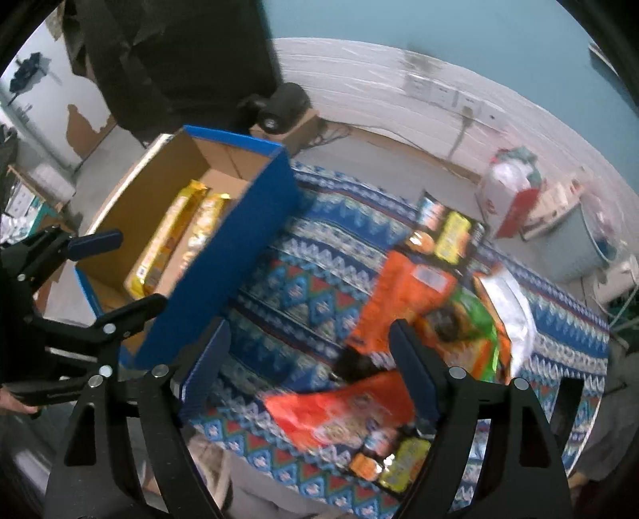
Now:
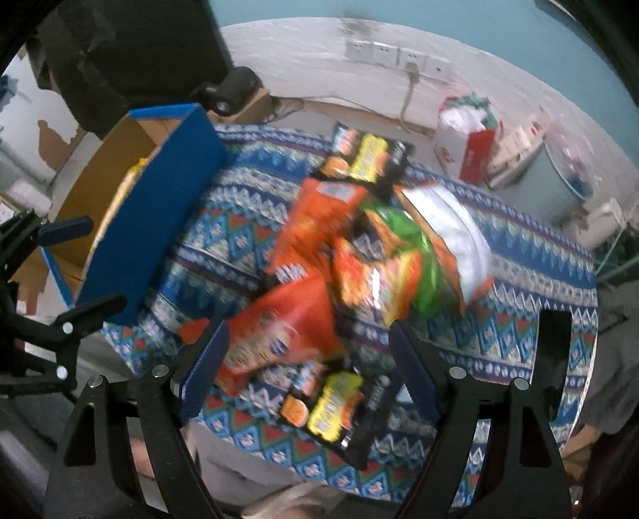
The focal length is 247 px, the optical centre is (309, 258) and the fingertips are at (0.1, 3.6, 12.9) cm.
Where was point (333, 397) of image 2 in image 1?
[404, 458]
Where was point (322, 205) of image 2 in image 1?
[418, 293]
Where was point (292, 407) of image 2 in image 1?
[363, 464]
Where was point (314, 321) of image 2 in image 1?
[404, 403]
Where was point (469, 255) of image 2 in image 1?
[523, 340]
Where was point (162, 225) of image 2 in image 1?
[233, 274]
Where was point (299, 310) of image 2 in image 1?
[395, 395]
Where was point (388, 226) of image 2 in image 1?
[470, 317]
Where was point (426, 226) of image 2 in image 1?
[494, 312]
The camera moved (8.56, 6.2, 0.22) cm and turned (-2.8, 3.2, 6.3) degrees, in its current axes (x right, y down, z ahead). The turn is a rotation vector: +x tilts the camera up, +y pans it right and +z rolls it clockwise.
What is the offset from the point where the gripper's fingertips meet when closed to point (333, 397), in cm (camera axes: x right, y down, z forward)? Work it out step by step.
In image 1: (404, 458)
Lens distortion: too large to triangulate
Estimated depth ≈ 18.3 cm
Right of the camera ≈ 2.0 cm
Down from the camera ≈ 11.8 cm
From the fingertips = (right, down, depth) - fingertips = (2.0, 11.8, 18.3) - (0.1, 3.6, 12.9) = (1.9, 8.2, 5.4) cm
Between the fingers? no
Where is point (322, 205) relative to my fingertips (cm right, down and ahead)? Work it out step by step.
In image 1: (418, 293)
Lens distortion: too large to triangulate
Estimated depth ≈ 22.6 cm
Right of the camera = (x - centre x) * depth / focal length = (322 - 309) * 22.6 / 247 = 1.2 cm
Down from the camera = (y - centre y) * depth / focal length = (205 - 258) * 22.6 / 247 = -4.8 cm
From the fingertips = (right, down, depth) - fingertips = (1.2, -4.8, 22.6) - (0.1, 3.6, 12.9) = (1.1, -8.4, 9.7) cm
Between the fingers? no
